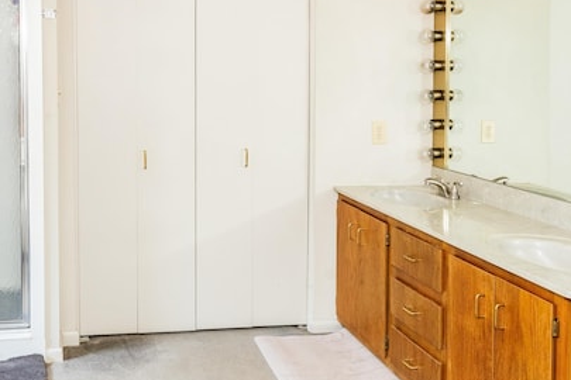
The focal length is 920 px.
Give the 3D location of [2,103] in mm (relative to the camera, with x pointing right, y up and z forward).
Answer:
(-1287, 394, 4182)

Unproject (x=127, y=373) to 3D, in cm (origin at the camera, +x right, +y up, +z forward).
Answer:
(-69, -80, 406)

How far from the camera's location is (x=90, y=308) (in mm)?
4567

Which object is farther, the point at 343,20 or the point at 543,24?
the point at 343,20

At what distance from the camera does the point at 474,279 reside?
3009 millimetres

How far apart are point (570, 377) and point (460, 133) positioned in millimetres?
2065

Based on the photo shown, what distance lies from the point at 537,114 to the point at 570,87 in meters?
0.27

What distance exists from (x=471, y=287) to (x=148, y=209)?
2.01m

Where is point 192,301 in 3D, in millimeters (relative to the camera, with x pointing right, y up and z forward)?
(-467, -562, 4653)

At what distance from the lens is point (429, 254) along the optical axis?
3394 mm

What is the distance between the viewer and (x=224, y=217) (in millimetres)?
4639

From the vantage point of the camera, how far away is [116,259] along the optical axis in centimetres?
455

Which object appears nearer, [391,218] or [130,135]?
[391,218]

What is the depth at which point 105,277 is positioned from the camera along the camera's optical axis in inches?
179

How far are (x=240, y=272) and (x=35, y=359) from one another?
108 cm

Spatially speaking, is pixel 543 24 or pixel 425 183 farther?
pixel 425 183

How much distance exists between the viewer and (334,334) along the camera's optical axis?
15.2 feet

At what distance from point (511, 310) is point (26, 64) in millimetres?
2484

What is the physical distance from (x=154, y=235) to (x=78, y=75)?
0.87 m

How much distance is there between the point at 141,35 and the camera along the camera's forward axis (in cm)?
447

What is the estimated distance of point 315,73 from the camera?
457 centimetres
